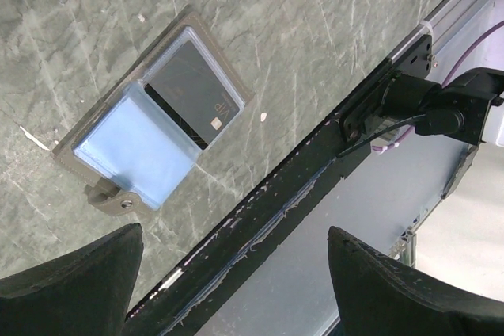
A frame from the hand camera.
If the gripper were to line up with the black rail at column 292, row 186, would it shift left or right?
Right

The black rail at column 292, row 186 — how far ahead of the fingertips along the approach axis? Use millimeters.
Around 218 mm

